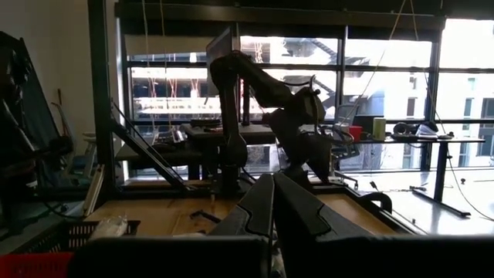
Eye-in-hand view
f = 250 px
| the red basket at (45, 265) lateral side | Left |
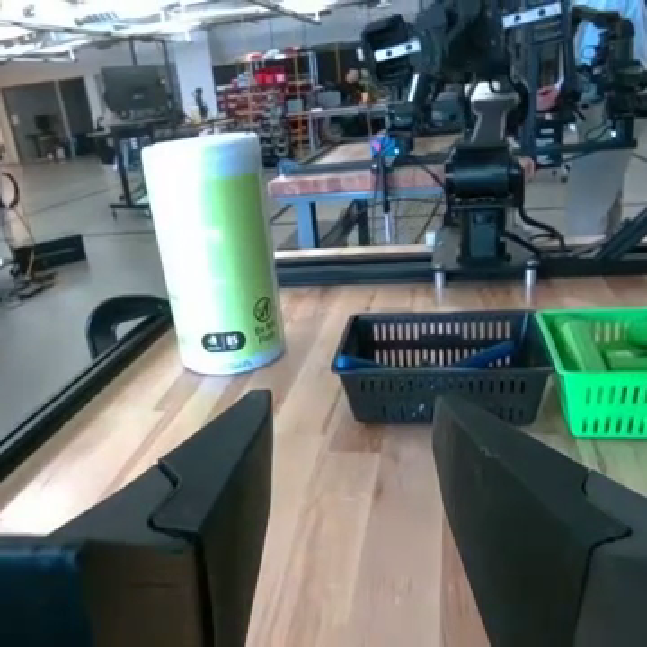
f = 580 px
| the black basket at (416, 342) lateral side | Right |
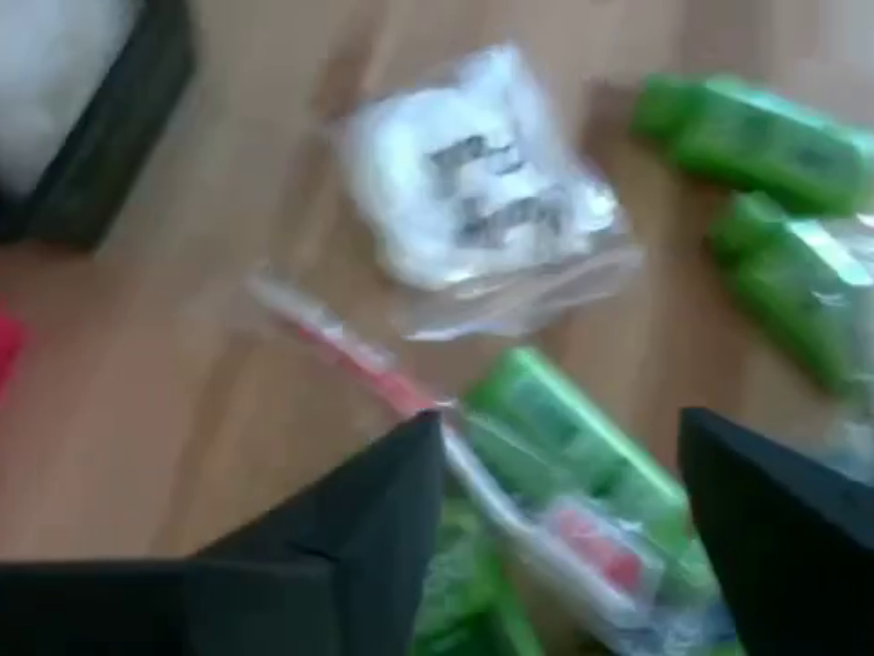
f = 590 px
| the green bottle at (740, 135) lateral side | Right |
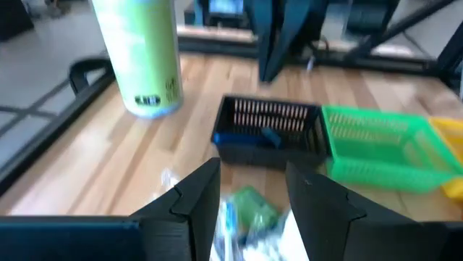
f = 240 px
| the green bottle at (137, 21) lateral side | Left |
